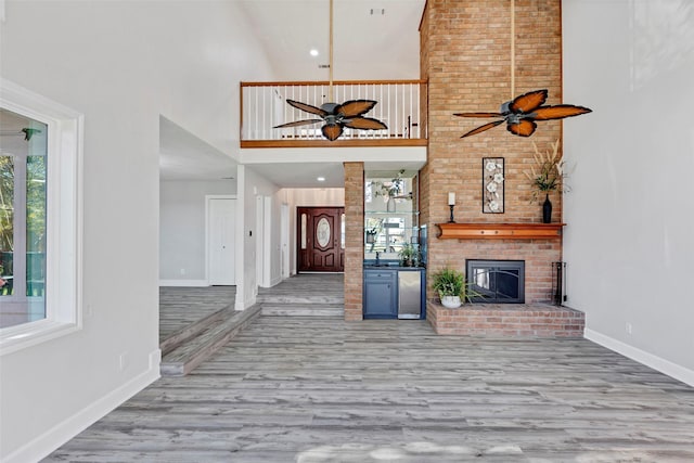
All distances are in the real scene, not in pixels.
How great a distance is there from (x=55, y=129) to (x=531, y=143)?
5.57m

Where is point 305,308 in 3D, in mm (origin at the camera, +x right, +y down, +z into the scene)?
(-729, 1345, 5902)

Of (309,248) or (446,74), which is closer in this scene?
(446,74)

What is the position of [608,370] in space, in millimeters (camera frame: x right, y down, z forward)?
(2701, 1432, 3486)

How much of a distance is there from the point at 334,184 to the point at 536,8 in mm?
4787

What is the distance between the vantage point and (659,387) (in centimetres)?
308

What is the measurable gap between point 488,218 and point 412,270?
142 cm

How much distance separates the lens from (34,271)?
2256 mm

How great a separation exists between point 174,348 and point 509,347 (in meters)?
3.95

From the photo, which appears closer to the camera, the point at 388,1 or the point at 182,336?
the point at 182,336

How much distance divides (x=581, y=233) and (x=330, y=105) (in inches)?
152

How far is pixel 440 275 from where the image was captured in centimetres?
513

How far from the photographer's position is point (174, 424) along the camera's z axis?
2482 millimetres

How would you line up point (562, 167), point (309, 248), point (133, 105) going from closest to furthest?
point (133, 105)
point (562, 167)
point (309, 248)

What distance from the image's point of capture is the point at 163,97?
331 cm

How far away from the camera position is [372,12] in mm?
5641

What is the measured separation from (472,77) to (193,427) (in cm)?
554

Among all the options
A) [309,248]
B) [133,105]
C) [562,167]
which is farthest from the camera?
[309,248]

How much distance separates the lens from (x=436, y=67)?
5.18 m

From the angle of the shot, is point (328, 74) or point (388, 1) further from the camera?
point (328, 74)

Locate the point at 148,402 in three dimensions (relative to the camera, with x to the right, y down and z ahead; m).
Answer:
(-1.64, 1.41, 2.79)

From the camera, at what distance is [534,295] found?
16.8 feet

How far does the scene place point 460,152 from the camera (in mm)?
5172
